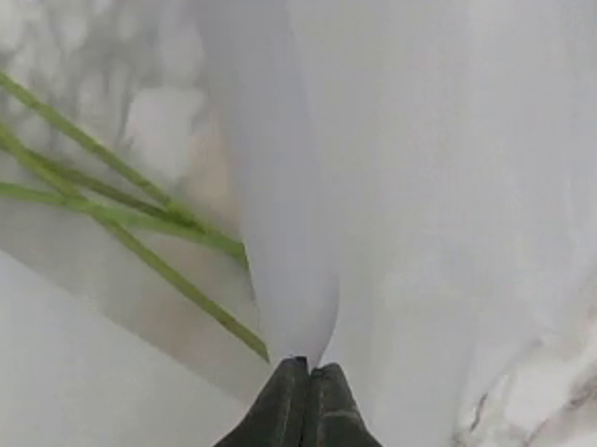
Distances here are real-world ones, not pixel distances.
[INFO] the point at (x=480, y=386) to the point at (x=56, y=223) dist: 8.0 inches.
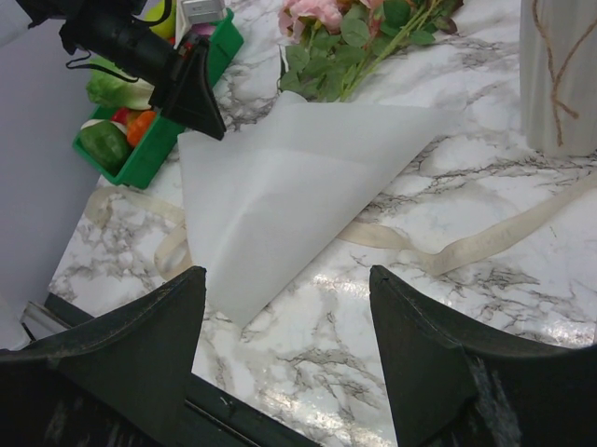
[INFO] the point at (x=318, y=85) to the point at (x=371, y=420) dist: 16.5 inches.
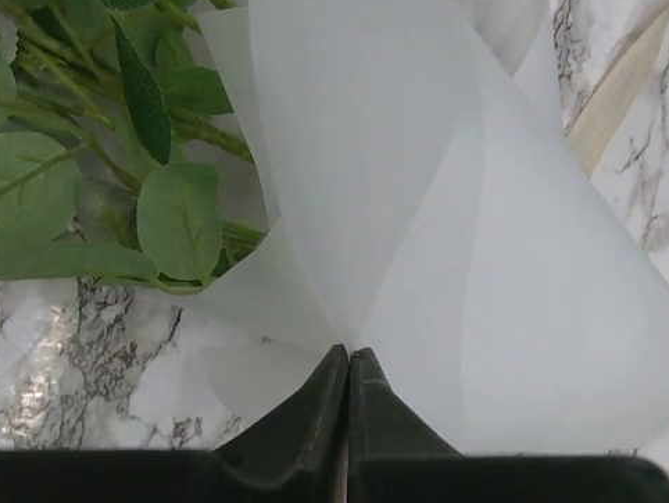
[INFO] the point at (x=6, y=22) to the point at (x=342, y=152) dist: 4.0 inches.
